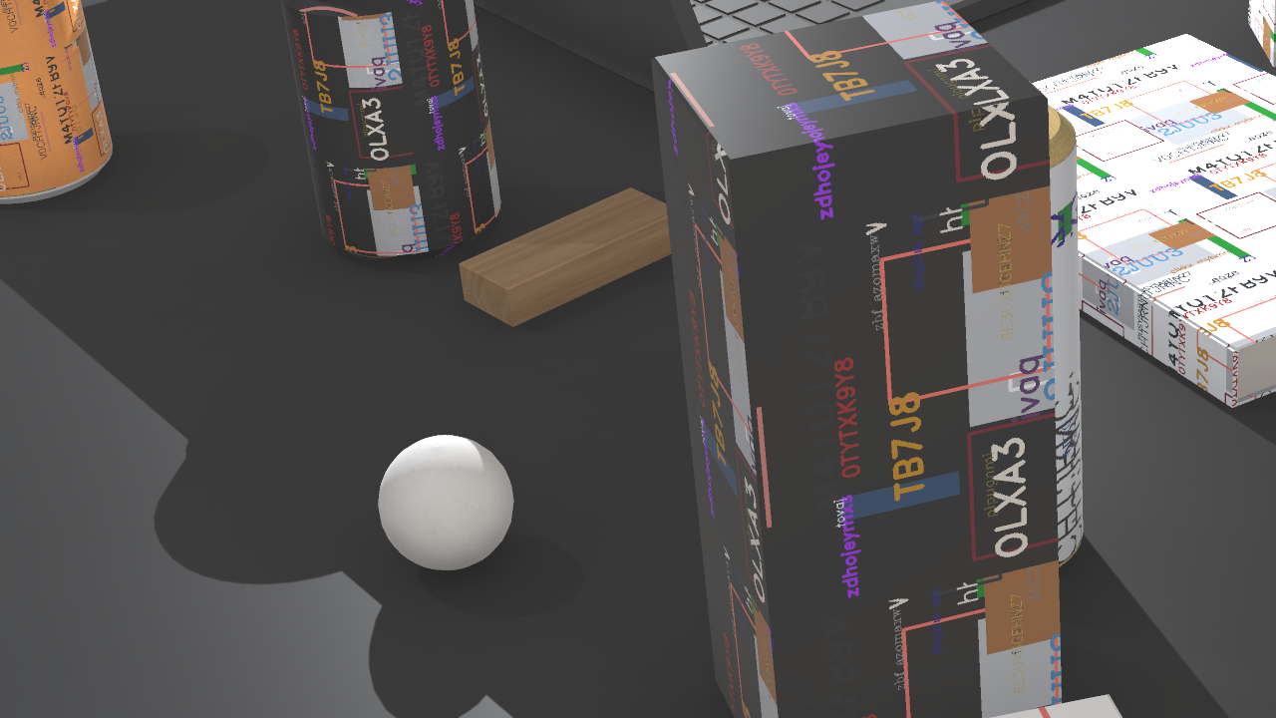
Given the book at pixel (1179, 208) and the ball at pixel (446, 503), return the one closer to the camera.
=> The ball, I think.
Given the block at pixel (567, 257) and the surface at (820, 25), return the one closer to the camera.
=> The surface at (820, 25), I think.
Given the surface at (770, 32) and the surface at (753, 209), return the one closer to the camera.
=> The surface at (753, 209), I think.
Given the surface at (1173, 297) and the surface at (1230, 44), return the one closer to the camera.
=> The surface at (1173, 297), I think.
Given the surface at (420, 639) and the surface at (755, 25), return the one closer to the camera.
=> The surface at (420, 639), I think.
